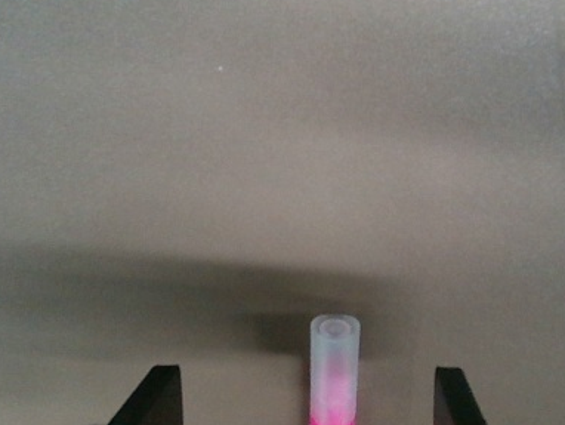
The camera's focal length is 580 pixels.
The distance from the camera to the spot at pixel (357, 422) comes out to 0.206 meters.
The distance from the camera to the spot at pixel (471, 154) comes out to 0.164 meters.
The distance from the camera to the spot at pixel (135, 171) comes out to 0.174 meters.
The distance from the camera to the spot at pixel (441, 68) comes out to 0.155 meters.
The distance from the camera to the spot at pixel (292, 396) comes out to 0.203 meters.
The distance from the camera to the spot at pixel (95, 339) comes out to 0.198 meters.
A straight line from the spot at pixel (471, 154) to the spot at pixel (120, 311) would be 0.122 meters long.
